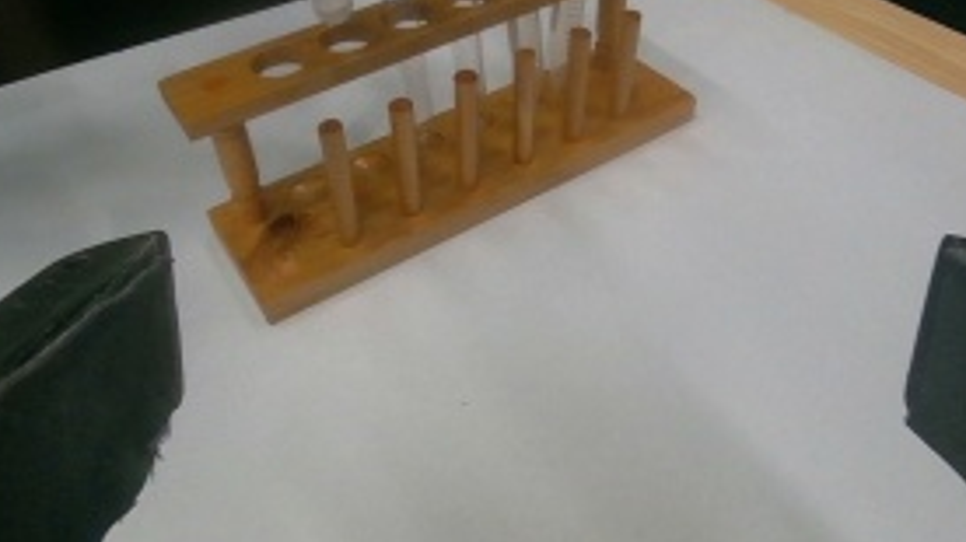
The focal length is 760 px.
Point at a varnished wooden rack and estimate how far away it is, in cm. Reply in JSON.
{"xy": [320, 229], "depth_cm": 33.2}
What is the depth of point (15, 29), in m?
1.15
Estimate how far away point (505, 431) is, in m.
0.27
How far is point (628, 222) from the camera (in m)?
0.35
